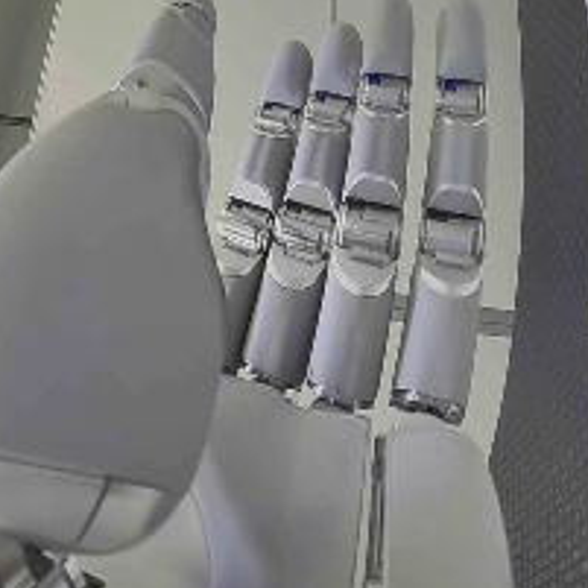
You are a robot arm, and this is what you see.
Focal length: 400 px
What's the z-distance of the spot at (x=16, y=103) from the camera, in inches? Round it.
55 in, roughly.
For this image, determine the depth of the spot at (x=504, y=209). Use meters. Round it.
About 0.92 m.
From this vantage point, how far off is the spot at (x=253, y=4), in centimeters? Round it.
91 cm or so.
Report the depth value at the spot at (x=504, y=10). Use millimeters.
Close to 852 mm.
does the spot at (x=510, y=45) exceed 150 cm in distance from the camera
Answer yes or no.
no
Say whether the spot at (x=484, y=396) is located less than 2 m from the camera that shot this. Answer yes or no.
yes
